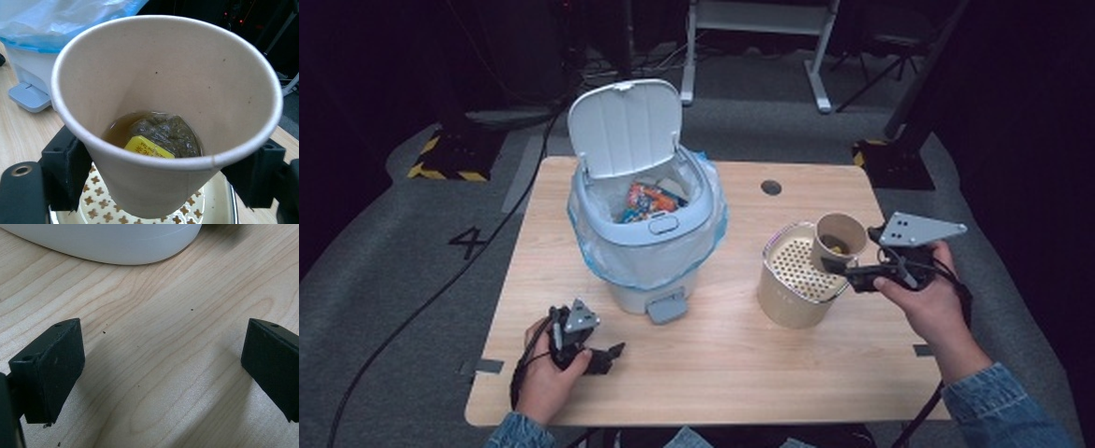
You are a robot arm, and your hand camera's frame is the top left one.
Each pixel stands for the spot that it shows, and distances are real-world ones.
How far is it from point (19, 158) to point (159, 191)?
0.948 ft

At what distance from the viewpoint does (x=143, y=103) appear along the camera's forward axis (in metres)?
0.136

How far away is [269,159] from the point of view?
0.071m

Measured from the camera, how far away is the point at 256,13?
1.835 m

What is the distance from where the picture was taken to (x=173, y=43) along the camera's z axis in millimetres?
95

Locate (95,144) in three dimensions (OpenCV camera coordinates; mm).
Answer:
(-13, 8, 49)

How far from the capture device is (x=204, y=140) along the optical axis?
11.9cm

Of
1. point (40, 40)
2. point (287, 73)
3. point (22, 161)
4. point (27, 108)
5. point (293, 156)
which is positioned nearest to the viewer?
point (40, 40)

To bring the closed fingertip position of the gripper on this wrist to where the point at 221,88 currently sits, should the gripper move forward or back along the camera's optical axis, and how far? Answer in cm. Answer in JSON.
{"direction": "back", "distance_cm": 1.9}

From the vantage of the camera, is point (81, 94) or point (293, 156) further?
point (293, 156)

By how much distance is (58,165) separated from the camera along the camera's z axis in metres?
0.065

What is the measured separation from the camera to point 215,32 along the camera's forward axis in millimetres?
85

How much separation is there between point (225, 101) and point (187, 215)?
125 mm

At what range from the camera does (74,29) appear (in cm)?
22.1

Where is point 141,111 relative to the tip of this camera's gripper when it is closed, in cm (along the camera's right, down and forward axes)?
(-0.7, -0.7, 2.8)

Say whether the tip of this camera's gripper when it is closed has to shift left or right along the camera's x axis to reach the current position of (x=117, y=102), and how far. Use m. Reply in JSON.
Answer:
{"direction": "left", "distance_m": 0.021}

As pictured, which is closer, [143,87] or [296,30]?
[143,87]

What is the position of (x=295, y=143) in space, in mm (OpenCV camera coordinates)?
(294, 63, 428)

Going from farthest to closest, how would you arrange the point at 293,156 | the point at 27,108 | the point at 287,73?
1. the point at 287,73
2. the point at 293,156
3. the point at 27,108

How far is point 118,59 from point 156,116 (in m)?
0.056

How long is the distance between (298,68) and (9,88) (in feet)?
7.124

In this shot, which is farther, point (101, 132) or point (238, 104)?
point (101, 132)

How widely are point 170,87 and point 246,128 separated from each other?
54 mm

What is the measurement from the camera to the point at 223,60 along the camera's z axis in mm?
88

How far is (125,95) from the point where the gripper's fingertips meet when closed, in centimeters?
2.5

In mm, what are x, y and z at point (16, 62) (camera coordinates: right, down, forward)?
(-206, -76, 299)

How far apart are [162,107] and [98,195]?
0.319ft
